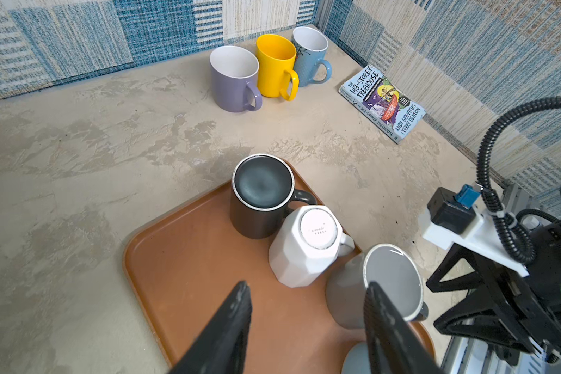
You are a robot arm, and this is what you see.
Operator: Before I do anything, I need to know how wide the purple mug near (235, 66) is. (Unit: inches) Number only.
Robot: 3.2
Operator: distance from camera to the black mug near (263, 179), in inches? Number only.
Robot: 12.1
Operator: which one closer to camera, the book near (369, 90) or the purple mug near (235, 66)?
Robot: purple mug
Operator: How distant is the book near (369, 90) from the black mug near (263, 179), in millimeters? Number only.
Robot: 418
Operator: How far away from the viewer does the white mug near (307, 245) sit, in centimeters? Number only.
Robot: 26.1
